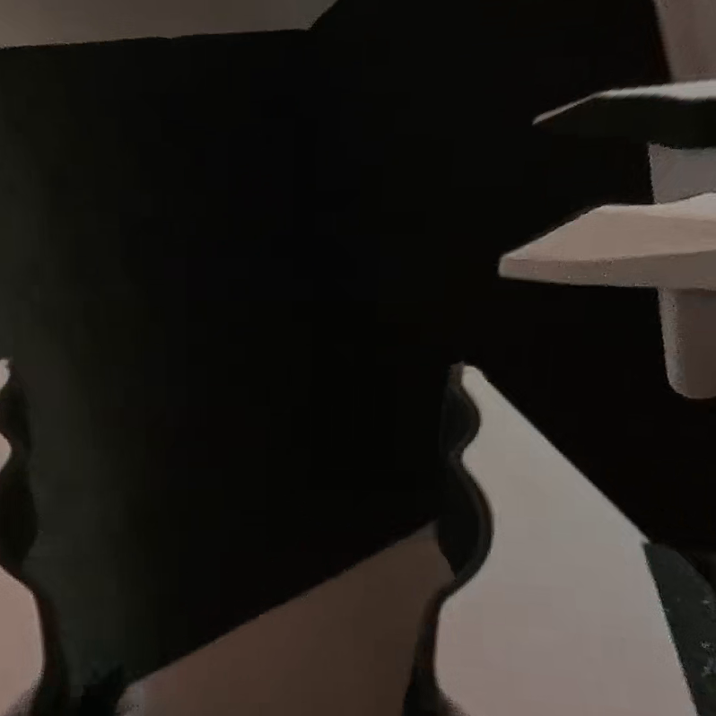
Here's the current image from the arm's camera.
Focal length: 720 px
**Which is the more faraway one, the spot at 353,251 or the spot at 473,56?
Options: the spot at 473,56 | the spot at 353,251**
the spot at 353,251

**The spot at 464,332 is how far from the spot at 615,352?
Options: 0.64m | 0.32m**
0.32m

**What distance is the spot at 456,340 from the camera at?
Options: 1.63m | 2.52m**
1.63m

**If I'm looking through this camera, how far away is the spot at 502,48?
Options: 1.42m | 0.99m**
1.42m

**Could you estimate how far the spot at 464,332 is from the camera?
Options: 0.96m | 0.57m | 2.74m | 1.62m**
1.62m

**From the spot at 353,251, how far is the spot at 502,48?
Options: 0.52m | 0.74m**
0.52m

